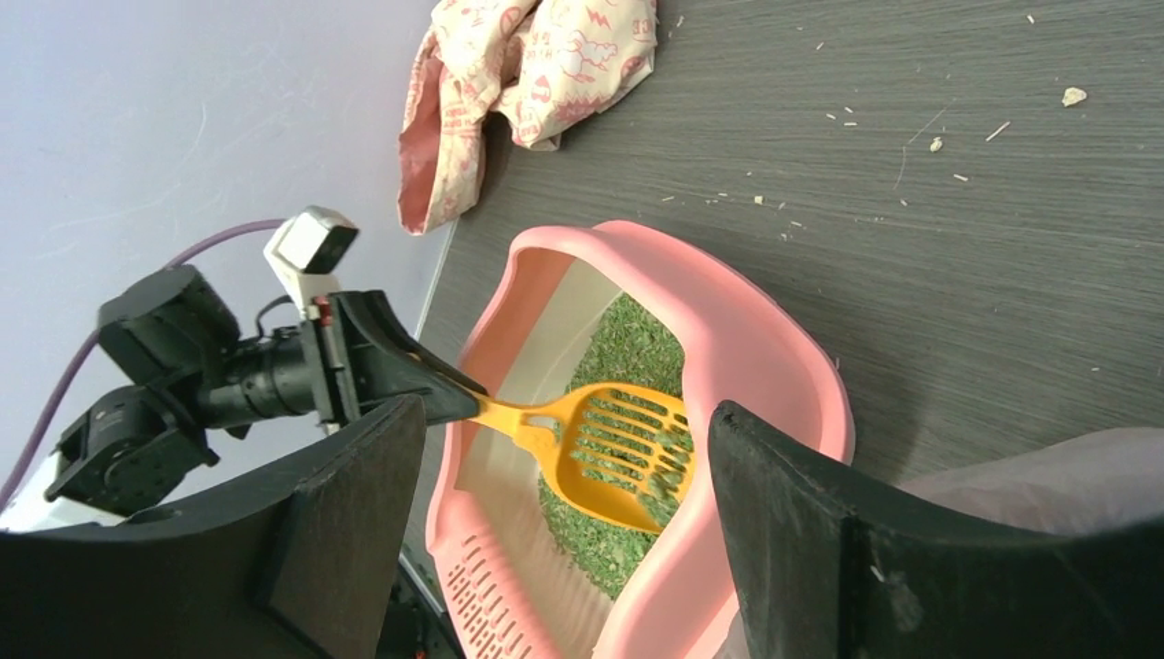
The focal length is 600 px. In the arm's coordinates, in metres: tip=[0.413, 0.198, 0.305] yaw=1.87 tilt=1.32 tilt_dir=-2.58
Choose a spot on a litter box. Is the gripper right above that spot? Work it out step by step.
Litter box: at (531, 611)
Spot straight below the gripper: (919, 482)
Offset right in the picture ≈ -0.268 m
Offset up in the picture ≈ -0.082 m
Picture right, in the arm's axes = (cos(yaw), sin(yaw)) = (cos(1.87), sin(1.87)) = (-0.295, 0.956)
Picture up, in the arm's axes = (-sin(yaw), cos(yaw)) = (-0.956, -0.295)
Move = offset right × picture right + offset up × picture up = -0.268 × (-0.295, 0.956) + (-0.082) × (-0.956, -0.295) = (0.157, -0.232) m
Goal = tip + move = (0.413, 0.198) + (0.157, -0.232) = (0.570, -0.034) m
Distance to move = √(0.157² + (-0.232)²) = 0.280 m
Lined up (within 0.02 m)? 0.280 ≥ 0.02, so no
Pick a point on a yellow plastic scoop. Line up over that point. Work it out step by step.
Yellow plastic scoop: at (608, 435)
Spot straight below the gripper: (919, 482)
Offset right in the picture ≈ -0.176 m
Offset up in the picture ≈ 0.041 m
Picture right, in the arm's axes = (cos(yaw), sin(yaw)) = (cos(1.87), sin(1.87)) = (-0.295, 0.956)
Picture up, in the arm's axes = (-sin(yaw), cos(yaw)) = (-0.956, -0.295)
Move = offset right × picture right + offset up × picture up = -0.176 × (-0.295, 0.956) + 0.041 × (-0.956, -0.295) = (0.013, -0.180) m
Goal = tip + move = (0.413, 0.198) + (0.013, -0.180) = (0.426, 0.018) m
Distance to move = √(0.013² + (-0.180)²) = 0.180 m
Lined up already (within 0.02 m)? 0.180 ≥ 0.02, so no
